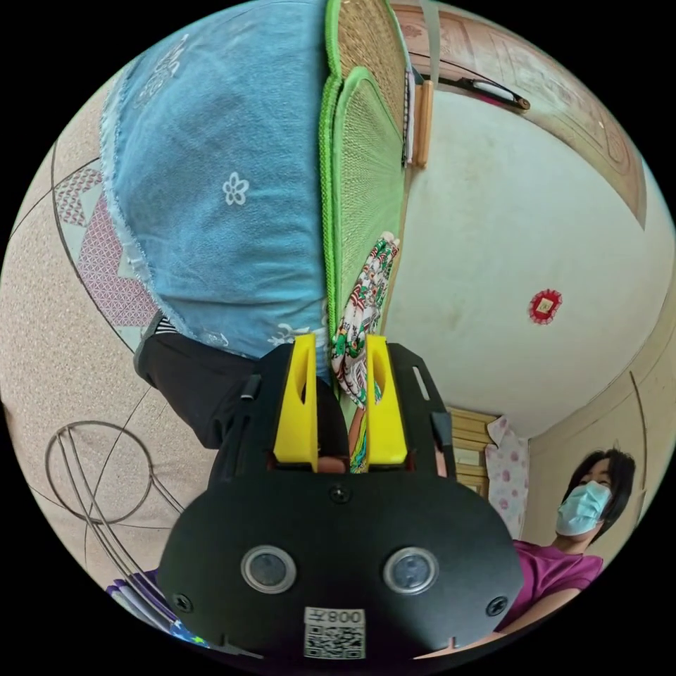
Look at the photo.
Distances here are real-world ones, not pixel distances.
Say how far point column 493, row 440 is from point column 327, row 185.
318.6 centimeters

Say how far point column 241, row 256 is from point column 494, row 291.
179.0 centimeters

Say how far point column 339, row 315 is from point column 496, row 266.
157.9 centimeters

